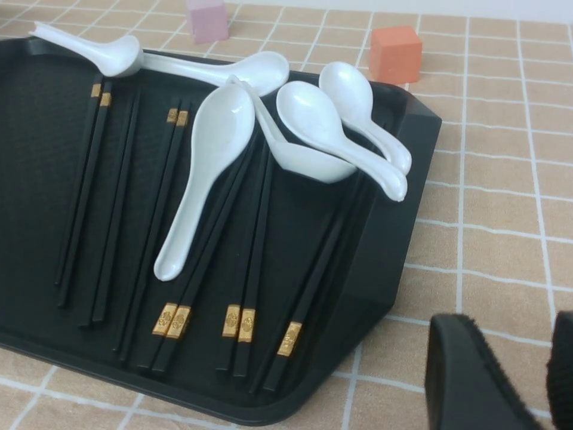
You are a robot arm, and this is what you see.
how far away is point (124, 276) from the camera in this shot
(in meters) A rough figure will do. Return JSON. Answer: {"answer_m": 0.33}
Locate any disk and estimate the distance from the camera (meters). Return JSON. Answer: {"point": null, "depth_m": null}
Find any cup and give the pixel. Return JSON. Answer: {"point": null}
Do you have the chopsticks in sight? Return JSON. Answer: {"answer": true}
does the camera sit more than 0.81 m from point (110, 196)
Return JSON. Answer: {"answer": false}
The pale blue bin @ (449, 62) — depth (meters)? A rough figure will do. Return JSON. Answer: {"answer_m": null}
